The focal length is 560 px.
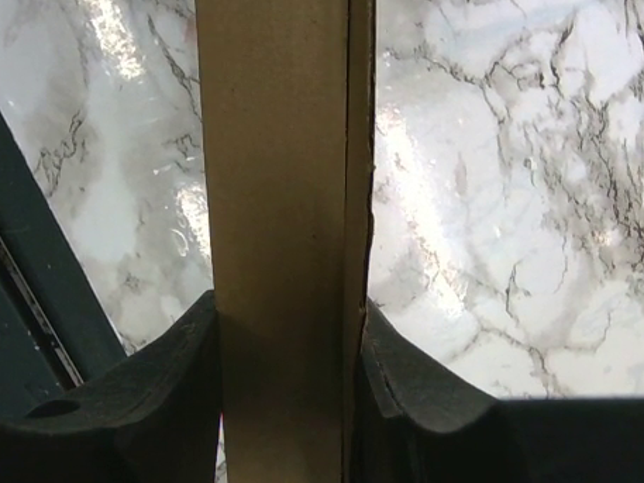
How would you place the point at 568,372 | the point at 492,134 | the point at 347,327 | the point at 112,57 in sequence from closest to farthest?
the point at 347,327, the point at 112,57, the point at 492,134, the point at 568,372

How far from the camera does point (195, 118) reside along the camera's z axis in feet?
0.786

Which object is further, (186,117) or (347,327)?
(186,117)

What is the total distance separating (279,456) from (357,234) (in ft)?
0.198

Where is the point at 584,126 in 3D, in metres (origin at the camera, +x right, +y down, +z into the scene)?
(0.120, -0.053, 0.254)

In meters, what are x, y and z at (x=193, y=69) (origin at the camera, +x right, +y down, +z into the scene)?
(-0.055, -0.073, 0.233)

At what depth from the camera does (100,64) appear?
9.02 inches

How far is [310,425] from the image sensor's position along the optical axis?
0.130 meters

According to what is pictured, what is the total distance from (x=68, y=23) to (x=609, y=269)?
0.276 metres

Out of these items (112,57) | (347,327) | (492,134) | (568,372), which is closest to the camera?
(347,327)

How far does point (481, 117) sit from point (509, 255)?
0.070 metres

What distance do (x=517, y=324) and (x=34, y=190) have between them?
0.797 feet

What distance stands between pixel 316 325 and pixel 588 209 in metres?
0.198

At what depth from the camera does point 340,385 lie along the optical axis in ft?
0.411

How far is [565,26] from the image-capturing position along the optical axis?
9.37 inches

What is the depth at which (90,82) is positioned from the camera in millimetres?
231

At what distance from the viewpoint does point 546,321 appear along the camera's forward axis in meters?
0.286

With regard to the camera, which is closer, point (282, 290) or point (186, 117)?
point (282, 290)

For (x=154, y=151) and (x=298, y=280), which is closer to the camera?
(x=298, y=280)

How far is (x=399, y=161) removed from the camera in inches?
9.95

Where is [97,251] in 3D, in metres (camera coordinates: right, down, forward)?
(-0.105, 0.005, 0.256)

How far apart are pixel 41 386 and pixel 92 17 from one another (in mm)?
182

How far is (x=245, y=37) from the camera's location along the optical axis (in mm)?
98
